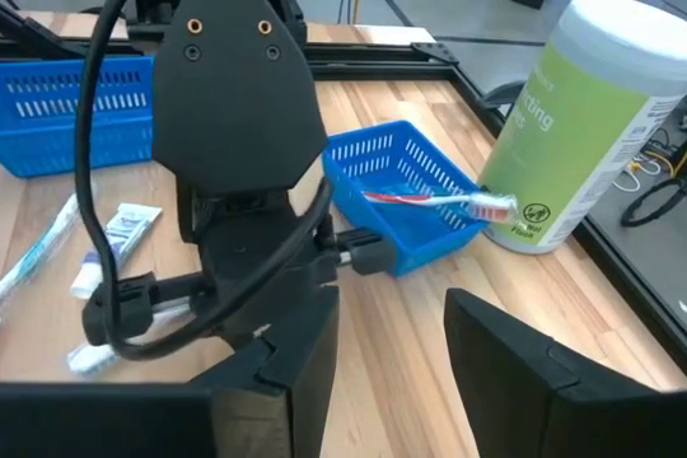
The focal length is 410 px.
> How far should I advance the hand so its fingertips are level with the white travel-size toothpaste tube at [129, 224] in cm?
23.1 cm.
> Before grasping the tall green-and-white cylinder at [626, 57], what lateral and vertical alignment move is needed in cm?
Right: 16.6 cm / up: 6.8 cm.
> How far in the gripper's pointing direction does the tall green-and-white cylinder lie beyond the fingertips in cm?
20.1 cm.
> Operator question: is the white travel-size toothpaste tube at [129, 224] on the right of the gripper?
No.
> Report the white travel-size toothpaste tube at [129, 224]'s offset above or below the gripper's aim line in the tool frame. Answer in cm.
Down: 6.1 cm.
